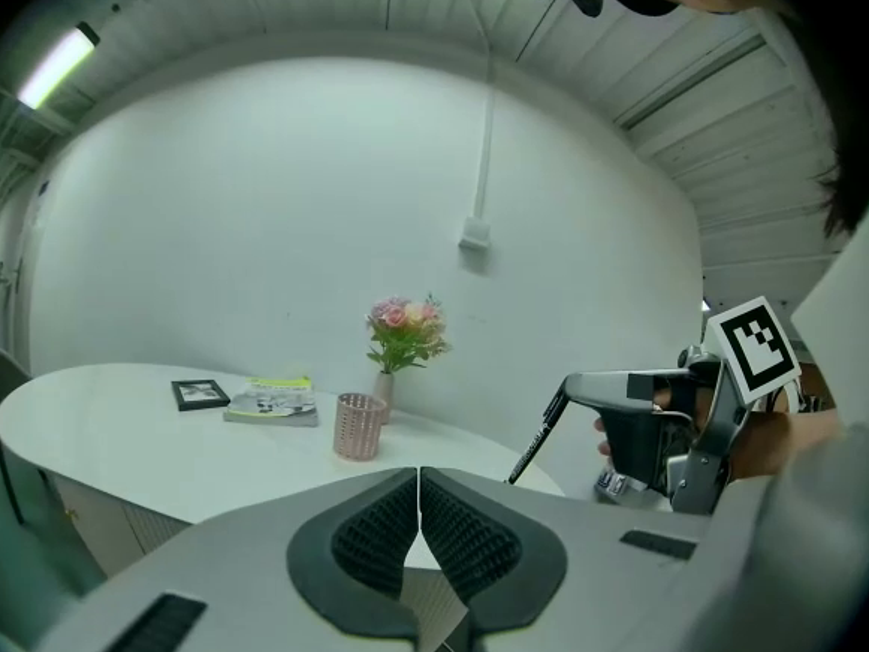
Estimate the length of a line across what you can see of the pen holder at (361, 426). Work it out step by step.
Real size ~ 7.8 cm
Edges: (336, 424), (380, 429)
Apparent size = sqrt((380 - 336)**2 + (429 - 424)**2) = 44 px
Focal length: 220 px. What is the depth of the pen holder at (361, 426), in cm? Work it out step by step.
Depth = focal length * real size / apparent size = 220 * 7.8 / 44 = 39.0 cm
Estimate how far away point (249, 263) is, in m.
0.601
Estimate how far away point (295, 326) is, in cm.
65.1
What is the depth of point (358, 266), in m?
0.652
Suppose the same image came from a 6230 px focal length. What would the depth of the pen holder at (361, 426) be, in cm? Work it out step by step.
Depth = focal length * real size / apparent size = 6230 * 7.8 / 44 = 1104.4 cm
